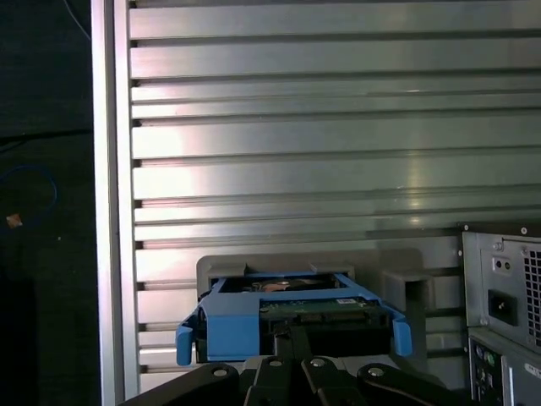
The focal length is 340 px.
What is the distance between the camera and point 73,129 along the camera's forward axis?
1127mm

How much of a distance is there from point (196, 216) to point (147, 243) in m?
0.054

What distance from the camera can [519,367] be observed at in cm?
25.4

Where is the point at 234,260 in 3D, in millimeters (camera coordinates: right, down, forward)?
(-35, 51, 320)

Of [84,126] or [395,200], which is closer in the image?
[395,200]

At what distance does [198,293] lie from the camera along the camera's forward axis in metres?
0.315

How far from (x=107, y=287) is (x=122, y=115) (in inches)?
6.56

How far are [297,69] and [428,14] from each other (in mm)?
146

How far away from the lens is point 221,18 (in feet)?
1.080

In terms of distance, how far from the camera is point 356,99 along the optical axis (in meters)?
0.331

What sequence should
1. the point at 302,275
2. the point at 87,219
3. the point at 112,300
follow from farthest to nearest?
the point at 87,219 → the point at 112,300 → the point at 302,275

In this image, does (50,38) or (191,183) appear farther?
(50,38)

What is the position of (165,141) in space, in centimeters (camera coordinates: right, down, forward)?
(-10.3, -6.4, 32.6)

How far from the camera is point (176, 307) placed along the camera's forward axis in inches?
12.62

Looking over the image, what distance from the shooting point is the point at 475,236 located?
0.318 m

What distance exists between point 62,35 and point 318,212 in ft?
4.156

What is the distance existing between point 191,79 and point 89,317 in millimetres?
1057

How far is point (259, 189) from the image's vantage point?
1.071 feet

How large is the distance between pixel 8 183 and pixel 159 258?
112.2 centimetres

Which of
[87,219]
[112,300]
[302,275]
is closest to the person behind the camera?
[302,275]

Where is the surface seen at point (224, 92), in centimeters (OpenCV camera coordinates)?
(-4.6, -11.3, 32.8)

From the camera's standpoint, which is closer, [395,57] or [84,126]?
[395,57]

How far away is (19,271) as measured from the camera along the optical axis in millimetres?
1106
